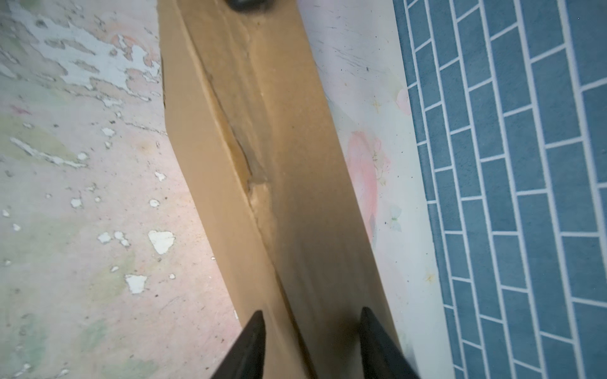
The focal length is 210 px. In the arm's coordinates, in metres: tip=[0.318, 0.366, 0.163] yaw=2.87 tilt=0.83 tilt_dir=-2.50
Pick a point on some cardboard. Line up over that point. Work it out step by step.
Cardboard: at (251, 129)
Where the gripper would land: (306, 320)
Error right in the image ≈ -0.031 m
Error up in the image ≈ 0.070 m
Image right, in the arm's axes = (cos(yaw), sin(yaw)) = (cos(2.87), sin(2.87)) = (-0.963, 0.268)
Image up, in the arm's axes = (-sin(yaw), cos(yaw)) = (-0.268, -0.963)
Move = error right × image right + error up × image up = -0.031 × (-0.963, 0.268) + 0.070 × (-0.268, -0.963) = (0.011, -0.076) m
New position = tip + move = (0.318, 0.366) + (0.011, -0.076) = (0.329, 0.290) m
Distance to move = √(0.011² + (-0.076)²) = 0.077 m
Lined up already (within 0.02 m)? 0.077 ≥ 0.02, so no
